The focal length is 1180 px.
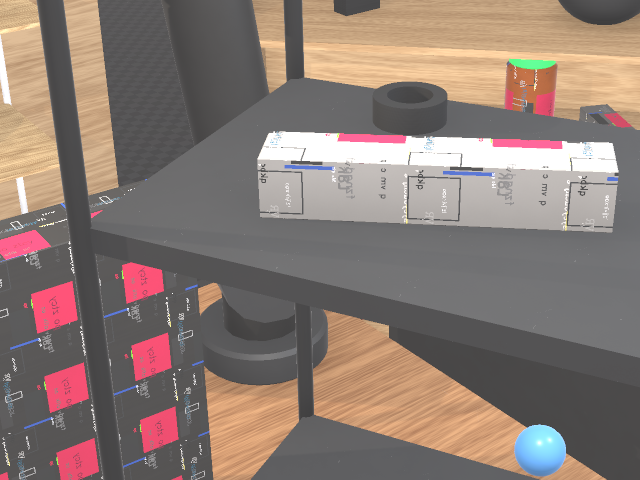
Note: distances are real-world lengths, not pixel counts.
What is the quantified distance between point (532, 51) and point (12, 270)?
1.101 metres

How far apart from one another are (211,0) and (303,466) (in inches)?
15.39

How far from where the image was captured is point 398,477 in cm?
96.7

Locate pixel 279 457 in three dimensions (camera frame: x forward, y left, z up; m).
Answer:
(0.993, 0.034, -0.184)

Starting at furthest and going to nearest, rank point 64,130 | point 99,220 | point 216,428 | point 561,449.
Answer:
point 216,428
point 561,449
point 99,220
point 64,130

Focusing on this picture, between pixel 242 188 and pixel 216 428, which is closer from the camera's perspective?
pixel 242 188

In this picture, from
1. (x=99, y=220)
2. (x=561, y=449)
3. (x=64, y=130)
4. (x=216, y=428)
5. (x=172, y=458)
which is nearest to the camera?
(x=64, y=130)

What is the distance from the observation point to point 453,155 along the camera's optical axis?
0.668 m

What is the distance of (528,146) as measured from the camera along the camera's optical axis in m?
0.677

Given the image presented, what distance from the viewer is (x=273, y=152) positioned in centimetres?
67.7

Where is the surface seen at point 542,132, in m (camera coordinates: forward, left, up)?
(0.791, -0.150, 0.072)

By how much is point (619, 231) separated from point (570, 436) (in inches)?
26.57

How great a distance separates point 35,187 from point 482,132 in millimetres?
1492

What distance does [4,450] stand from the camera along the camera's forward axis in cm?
81.2

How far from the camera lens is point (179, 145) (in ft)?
11.121

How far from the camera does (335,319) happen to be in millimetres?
1214

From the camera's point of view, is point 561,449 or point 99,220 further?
point 561,449

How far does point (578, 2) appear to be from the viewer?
5.752 feet

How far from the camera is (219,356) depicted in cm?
110.9

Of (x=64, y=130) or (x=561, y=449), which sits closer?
(x=64, y=130)

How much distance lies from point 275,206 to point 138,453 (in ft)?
0.948

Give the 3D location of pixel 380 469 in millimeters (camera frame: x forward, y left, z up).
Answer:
(976, -50, -191)

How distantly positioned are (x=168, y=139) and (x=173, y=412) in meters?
2.600
